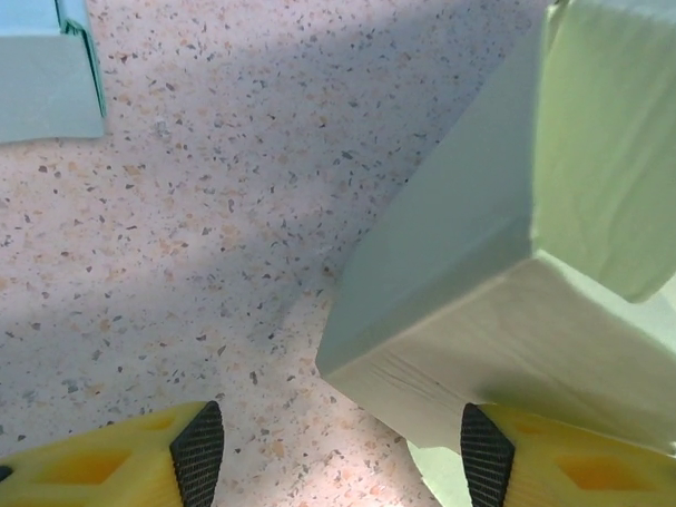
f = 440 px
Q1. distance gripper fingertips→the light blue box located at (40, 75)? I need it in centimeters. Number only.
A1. 12.3

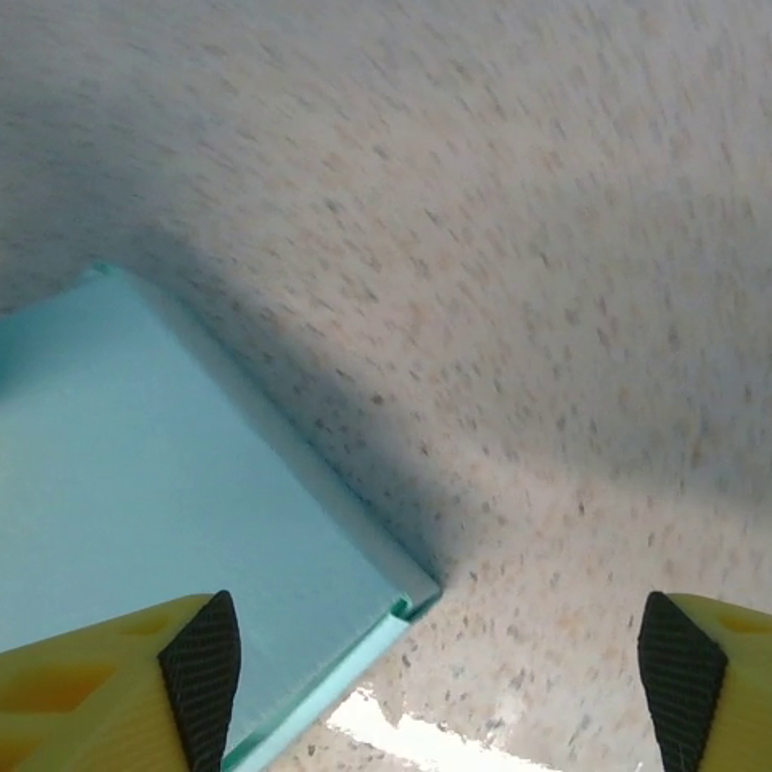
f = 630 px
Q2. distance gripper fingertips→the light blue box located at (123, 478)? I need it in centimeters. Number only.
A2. 11.8

